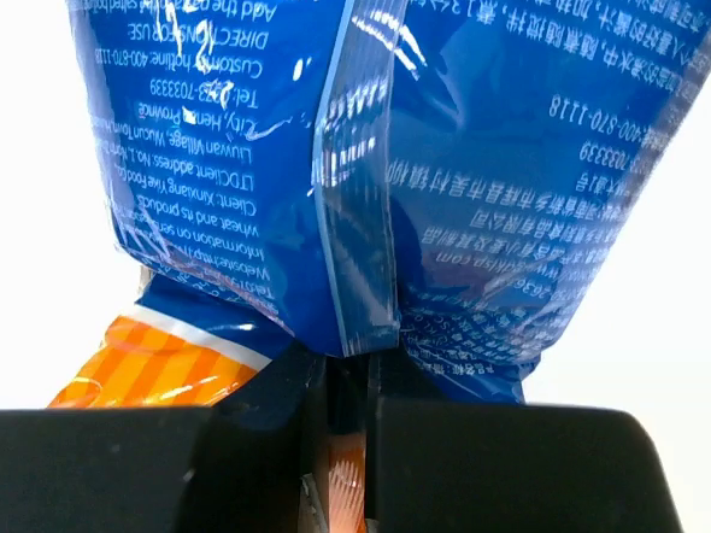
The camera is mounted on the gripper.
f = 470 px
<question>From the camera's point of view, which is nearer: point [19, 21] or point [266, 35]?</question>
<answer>point [266, 35]</answer>
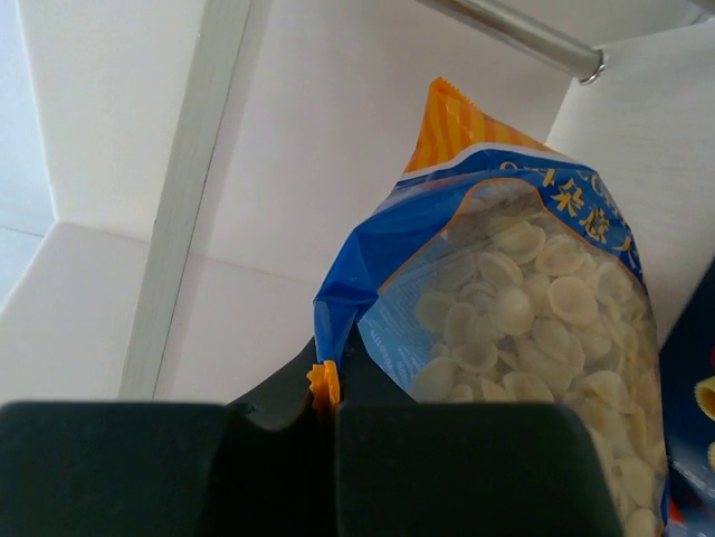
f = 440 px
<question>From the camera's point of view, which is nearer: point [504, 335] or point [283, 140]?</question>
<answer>point [504, 335]</answer>
